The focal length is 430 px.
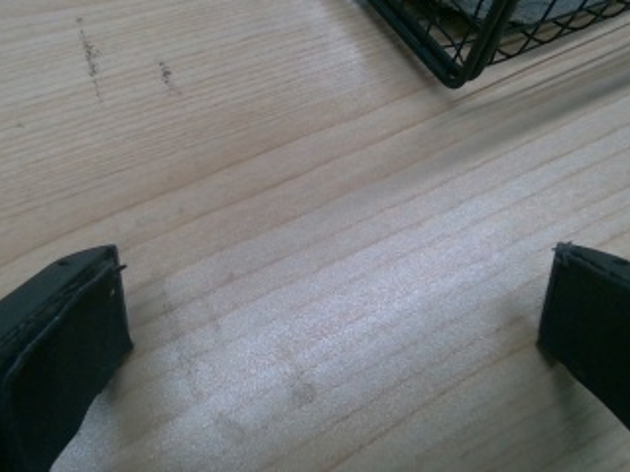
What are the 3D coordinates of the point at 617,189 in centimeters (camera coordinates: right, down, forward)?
(8.0, -1.2, 11.8)

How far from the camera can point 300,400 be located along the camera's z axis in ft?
0.30

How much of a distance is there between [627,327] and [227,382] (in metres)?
0.07

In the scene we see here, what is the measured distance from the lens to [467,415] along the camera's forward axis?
9.1 centimetres

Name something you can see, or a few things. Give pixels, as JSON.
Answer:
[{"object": "basket", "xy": [461, 59]}]

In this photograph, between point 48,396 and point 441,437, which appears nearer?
point 48,396

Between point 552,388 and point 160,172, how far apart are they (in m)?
0.11

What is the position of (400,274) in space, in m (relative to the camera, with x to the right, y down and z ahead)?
(0.020, 0.009, 0.104)

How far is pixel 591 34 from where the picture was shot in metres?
0.15

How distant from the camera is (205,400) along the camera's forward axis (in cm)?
8.9

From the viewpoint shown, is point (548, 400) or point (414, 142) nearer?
point (548, 400)

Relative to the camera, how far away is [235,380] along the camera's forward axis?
0.09m

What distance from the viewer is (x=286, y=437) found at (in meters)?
0.09

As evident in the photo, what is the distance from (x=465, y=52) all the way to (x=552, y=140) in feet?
0.12

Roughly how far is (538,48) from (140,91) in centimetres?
12.7

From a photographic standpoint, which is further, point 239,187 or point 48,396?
point 239,187

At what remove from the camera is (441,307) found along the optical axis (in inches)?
3.98

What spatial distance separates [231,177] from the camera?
114mm
